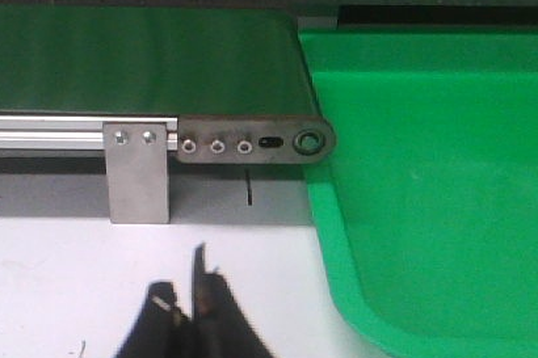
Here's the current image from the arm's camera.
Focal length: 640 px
Operator: Find the left/right offset of the green tray at (x=469, y=180) relative to the tips of the gripper. Roughly is fine. Spell it out.
Robot: right: seven inches
Operator: what's the forward distance to the green tray at (x=469, y=180) from the fingertips along the approach axis
Roughly is fine. Spell it out.
Robot: eleven inches
